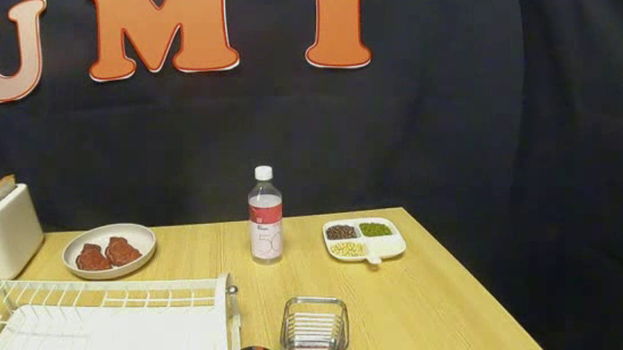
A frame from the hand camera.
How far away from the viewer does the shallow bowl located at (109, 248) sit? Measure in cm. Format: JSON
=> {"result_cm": 63.1}
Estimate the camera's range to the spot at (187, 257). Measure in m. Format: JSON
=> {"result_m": 0.648}
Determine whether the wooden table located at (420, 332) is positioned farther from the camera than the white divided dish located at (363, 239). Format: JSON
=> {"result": false}
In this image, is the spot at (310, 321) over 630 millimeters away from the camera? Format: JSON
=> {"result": false}
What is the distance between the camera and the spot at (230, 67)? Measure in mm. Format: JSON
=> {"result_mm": 767}
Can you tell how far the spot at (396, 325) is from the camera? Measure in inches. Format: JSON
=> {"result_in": 18.1}
